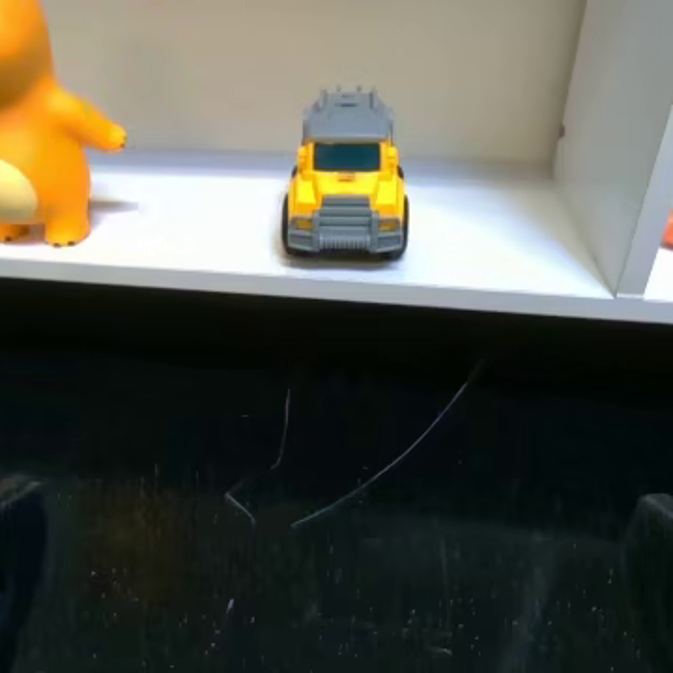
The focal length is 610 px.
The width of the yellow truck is 5.2cm.
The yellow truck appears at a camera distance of 27.9cm.
